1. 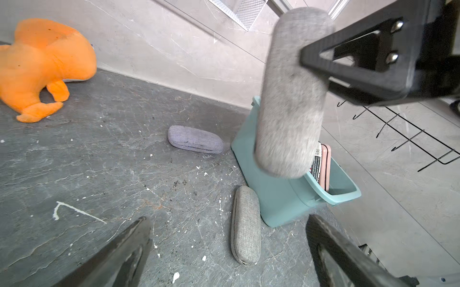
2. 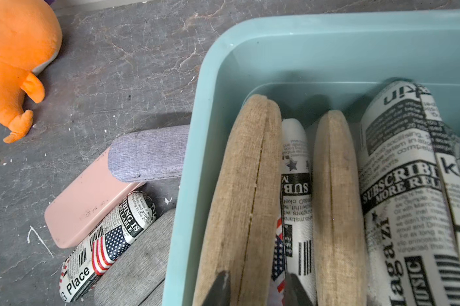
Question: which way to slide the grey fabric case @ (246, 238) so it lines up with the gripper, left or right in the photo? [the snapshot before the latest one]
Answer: Left

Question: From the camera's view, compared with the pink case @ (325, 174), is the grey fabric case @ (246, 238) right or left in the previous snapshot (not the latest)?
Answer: Left

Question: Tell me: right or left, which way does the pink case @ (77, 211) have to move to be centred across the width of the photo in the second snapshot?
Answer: Right

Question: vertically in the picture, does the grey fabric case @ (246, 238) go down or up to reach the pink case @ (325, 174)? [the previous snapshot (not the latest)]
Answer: Up

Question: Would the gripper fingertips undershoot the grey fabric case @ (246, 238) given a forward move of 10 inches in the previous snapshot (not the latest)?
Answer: No

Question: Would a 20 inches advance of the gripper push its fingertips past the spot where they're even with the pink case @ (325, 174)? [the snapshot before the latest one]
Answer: Yes

